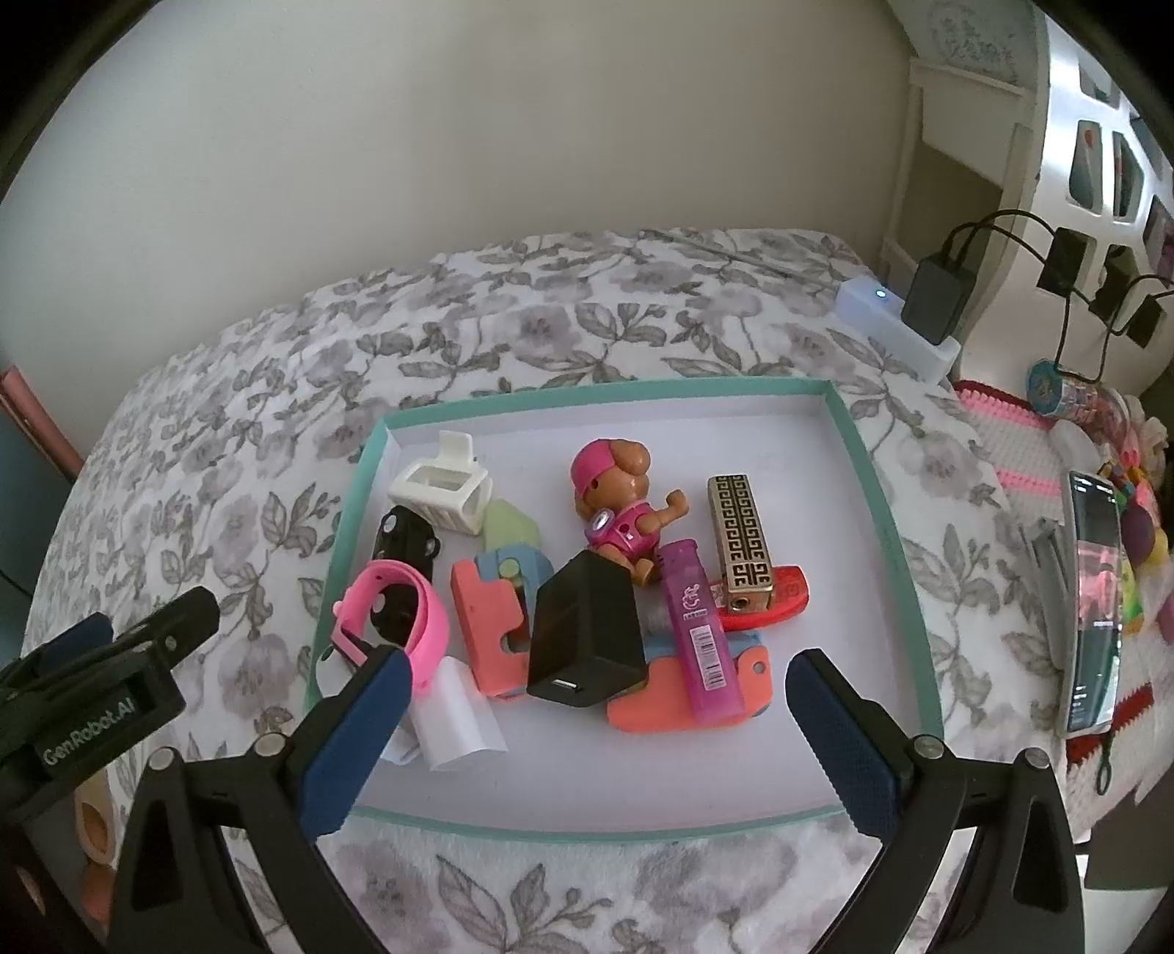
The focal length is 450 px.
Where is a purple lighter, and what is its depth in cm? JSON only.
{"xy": [700, 638], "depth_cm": 17.4}
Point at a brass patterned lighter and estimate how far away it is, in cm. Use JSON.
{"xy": [742, 539], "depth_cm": 19.6}
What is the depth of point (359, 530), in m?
0.243
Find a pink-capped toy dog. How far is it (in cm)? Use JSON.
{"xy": [624, 500], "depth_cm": 21.6}
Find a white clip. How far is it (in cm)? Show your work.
Position in the image: (444, 487)
Endpoints: (428, 519), (472, 438)
Size in the image = sqrt((472 - 428)^2 + (519 - 438)^2) = 92 px
Real size ≈ 5.2 cm
Distance from the camera = focal length * real size / size in the image = 450 * 5.2 / 92 = 25.4 cm
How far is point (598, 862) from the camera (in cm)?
15.6
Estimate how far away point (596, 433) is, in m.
0.276
